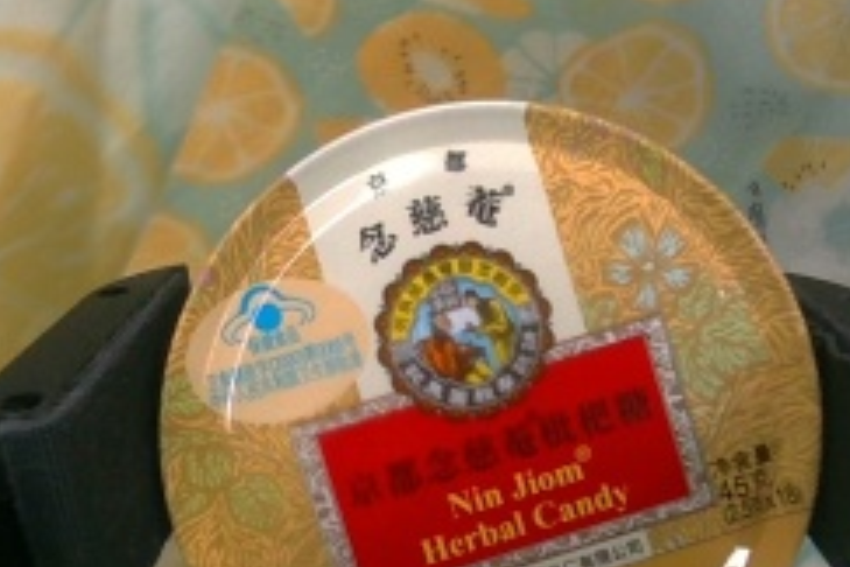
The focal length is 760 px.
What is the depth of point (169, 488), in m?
0.071
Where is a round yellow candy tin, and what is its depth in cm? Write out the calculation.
Position in the image: (491, 411)
Edge pixels: (162, 430), (816, 430)
Span in pixels = 816 − 162 = 654 px
Physical span ≈ 6.3 cm
Depth = focal length × physical span ÷ span in pixels = 760 × 6.3 ÷ 654 = 7.3 cm
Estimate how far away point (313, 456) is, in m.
0.070
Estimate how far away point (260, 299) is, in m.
0.071
